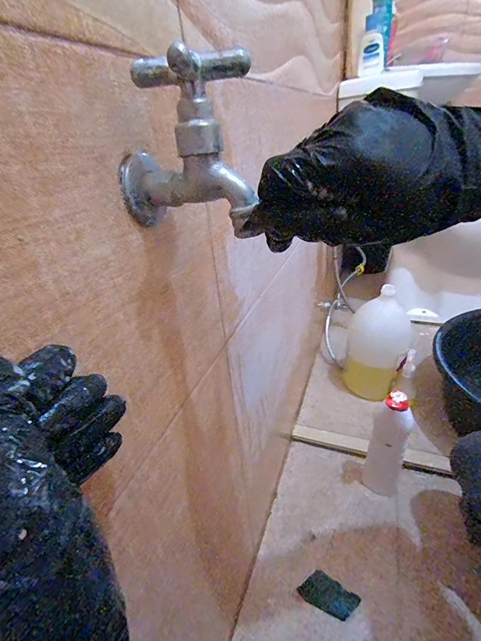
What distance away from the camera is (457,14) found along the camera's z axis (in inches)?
51.17

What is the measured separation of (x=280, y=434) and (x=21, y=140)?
0.753 meters

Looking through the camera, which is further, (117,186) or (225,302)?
(225,302)

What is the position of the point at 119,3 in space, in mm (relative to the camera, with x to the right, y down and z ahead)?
(-66, -172, 179)

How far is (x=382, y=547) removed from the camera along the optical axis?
1.918ft

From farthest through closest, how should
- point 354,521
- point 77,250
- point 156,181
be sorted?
point 354,521
point 156,181
point 77,250

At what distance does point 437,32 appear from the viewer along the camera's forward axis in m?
1.342

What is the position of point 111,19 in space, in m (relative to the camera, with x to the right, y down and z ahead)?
(-0.069, -0.160, 0.175)

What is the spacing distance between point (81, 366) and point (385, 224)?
0.188 metres

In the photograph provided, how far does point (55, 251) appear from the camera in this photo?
160 mm

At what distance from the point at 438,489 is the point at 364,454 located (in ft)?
0.479

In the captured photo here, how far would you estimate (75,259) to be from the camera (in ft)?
0.562

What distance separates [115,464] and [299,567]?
513mm

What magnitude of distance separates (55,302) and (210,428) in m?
0.237

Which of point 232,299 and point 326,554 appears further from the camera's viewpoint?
point 326,554

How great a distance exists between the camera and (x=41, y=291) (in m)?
0.156

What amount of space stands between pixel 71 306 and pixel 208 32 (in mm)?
248

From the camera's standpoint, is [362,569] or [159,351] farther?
[362,569]

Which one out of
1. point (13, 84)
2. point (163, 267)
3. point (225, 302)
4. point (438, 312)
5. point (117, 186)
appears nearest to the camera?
point (13, 84)

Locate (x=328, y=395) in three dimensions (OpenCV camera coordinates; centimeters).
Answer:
(23.3, 19.7, 87.1)

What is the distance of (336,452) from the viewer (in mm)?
752

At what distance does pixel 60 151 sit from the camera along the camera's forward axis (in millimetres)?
157

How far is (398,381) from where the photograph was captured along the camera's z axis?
0.802m
